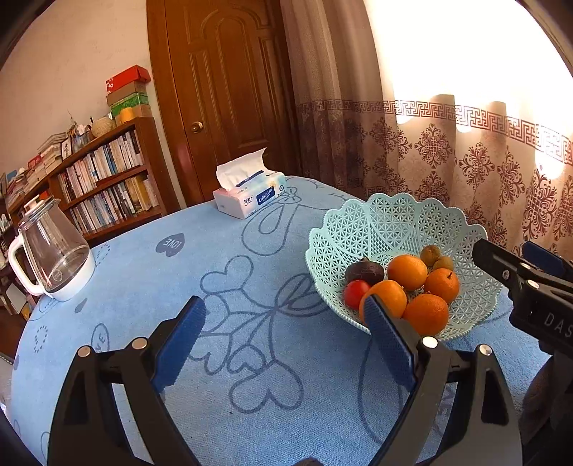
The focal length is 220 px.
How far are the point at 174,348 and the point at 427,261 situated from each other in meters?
0.257

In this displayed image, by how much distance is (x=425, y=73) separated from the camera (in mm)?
422

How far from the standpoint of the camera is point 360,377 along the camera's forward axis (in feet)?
0.477

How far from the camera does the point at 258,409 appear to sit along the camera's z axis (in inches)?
5.32

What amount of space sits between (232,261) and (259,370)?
0.539ft

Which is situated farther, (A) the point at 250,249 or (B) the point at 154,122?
(B) the point at 154,122

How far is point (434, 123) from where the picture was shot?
1.640 ft

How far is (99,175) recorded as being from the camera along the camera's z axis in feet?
3.050

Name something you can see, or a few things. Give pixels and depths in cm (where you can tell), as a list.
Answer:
- bookshelf (104, 176): 94.1 cm
- dark passion fruit (365, 270): 19.9 cm
- tomato (354, 292): 18.4 cm
- glass kettle (49, 258)
- basket (394, 222): 27.5 cm
- tissue box (250, 195): 39.8 cm

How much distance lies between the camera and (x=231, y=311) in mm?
228

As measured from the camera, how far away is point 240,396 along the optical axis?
0.480ft

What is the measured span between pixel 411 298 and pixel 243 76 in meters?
1.348

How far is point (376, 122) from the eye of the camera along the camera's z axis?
31.01 inches

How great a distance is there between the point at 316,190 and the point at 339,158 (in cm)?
55.4

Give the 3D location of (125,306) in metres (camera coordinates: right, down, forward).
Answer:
(-0.227, 0.101, 0.243)

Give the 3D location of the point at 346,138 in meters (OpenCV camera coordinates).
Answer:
(0.274, -0.432, 0.878)

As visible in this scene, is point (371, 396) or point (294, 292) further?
point (294, 292)
